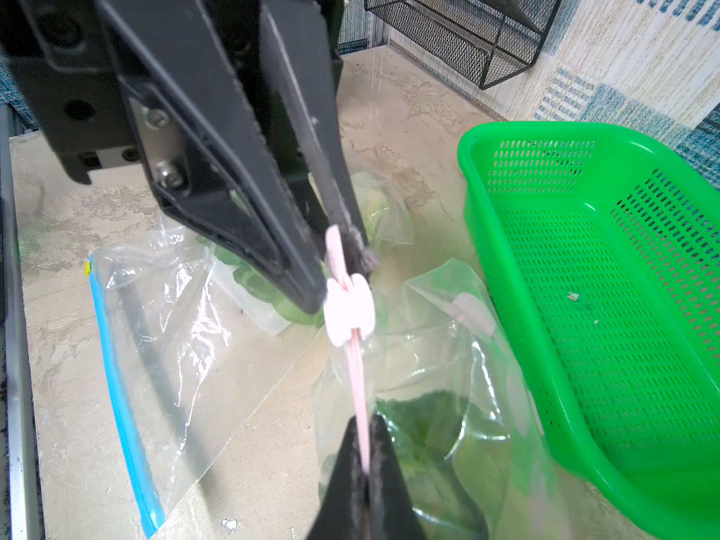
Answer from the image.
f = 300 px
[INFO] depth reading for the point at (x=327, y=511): 62 millimetres
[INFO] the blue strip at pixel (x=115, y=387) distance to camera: 247 millimetres
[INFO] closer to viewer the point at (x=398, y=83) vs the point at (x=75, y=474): the point at (x=75, y=474)
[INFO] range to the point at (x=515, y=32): 497 millimetres
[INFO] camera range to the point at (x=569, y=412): 195 millimetres
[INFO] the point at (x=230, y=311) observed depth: 326 millimetres
